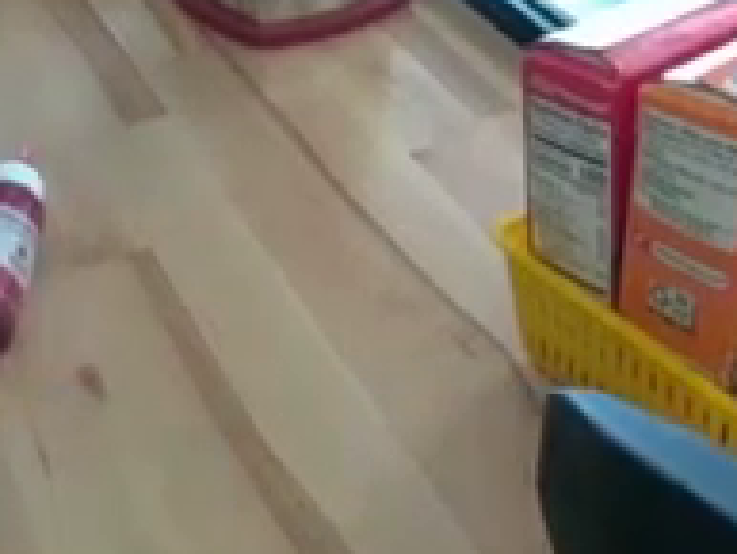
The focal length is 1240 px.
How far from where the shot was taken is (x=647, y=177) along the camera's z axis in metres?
0.39

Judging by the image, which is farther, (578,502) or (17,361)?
(17,361)

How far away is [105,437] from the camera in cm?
44.9

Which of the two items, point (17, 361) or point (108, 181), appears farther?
point (108, 181)

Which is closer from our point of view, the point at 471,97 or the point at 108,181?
the point at 108,181

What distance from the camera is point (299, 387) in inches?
18.53

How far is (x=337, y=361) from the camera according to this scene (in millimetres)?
482

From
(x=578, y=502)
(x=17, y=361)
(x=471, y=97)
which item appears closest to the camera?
(x=578, y=502)

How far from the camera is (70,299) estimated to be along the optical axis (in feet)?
1.66

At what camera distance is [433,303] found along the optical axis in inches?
20.01

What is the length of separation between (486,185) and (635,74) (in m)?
0.18

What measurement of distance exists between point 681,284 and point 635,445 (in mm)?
311

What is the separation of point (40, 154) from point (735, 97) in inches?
13.46

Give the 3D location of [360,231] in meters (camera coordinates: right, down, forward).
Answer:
(-0.005, -0.020, 0.543)

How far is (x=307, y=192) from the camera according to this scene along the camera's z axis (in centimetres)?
56.5

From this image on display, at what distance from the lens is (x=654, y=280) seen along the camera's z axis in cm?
40.8

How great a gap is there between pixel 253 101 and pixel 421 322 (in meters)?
0.18

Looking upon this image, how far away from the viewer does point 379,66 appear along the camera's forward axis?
2.121ft

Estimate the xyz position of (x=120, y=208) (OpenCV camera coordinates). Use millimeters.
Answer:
(-113, -31, 554)

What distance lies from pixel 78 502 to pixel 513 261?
0.17 m

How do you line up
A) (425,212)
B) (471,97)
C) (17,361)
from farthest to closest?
(471,97)
(425,212)
(17,361)

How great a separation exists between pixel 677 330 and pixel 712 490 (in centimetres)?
32.8

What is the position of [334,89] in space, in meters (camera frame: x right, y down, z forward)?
(-0.019, -0.094, 0.631)
